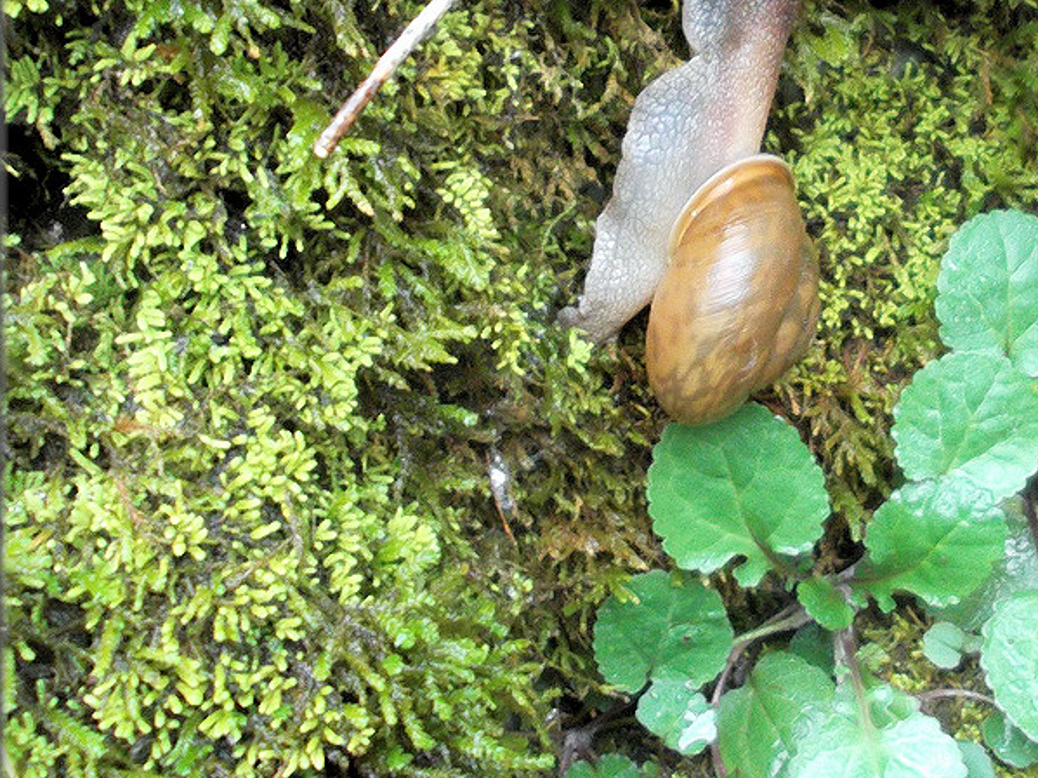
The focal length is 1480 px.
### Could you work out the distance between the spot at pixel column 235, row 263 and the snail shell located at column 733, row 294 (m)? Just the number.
0.043

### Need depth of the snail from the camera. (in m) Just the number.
0.139

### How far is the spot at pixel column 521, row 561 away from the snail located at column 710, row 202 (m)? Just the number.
0.037

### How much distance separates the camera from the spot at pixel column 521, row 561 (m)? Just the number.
0.135

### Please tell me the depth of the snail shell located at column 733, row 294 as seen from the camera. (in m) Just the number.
0.134

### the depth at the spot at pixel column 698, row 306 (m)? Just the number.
0.134

